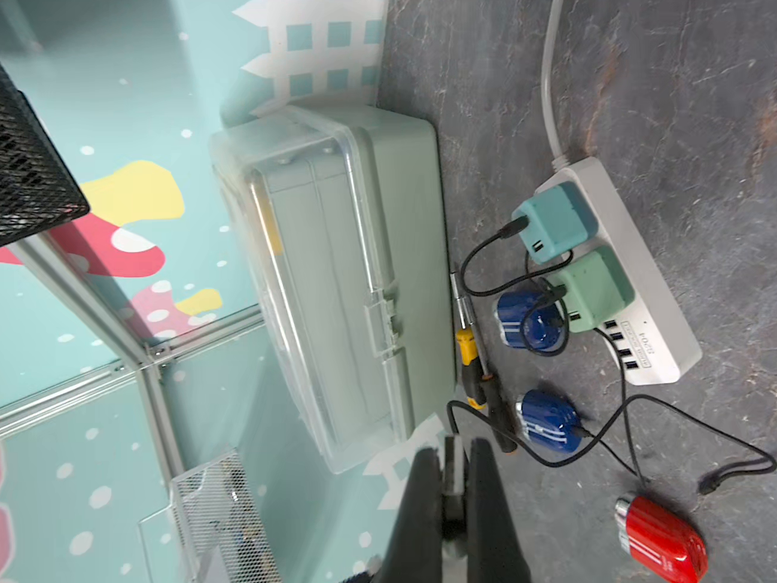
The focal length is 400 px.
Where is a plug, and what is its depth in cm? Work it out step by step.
Position in the image: (560, 216)
Opposite edges: (521, 238), (586, 204)
Apparent size = sqrt((586 - 521)**2 + (238 - 204)**2) = 73 px
Real size ~ 5.1 cm
Distance from the camera = focal length * real size / apparent size = 400 * 5.1 / 73 = 27.9 cm
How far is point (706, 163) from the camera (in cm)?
24.4
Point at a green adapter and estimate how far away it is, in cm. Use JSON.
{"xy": [599, 291], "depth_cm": 26.3}
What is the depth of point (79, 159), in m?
0.447
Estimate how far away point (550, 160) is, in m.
0.343
